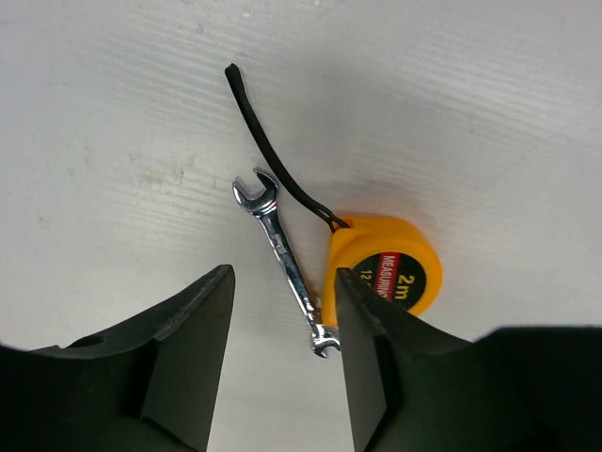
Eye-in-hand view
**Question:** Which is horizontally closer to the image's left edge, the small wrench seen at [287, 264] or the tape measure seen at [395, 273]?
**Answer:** the small wrench

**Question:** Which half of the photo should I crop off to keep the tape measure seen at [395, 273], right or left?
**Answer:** left

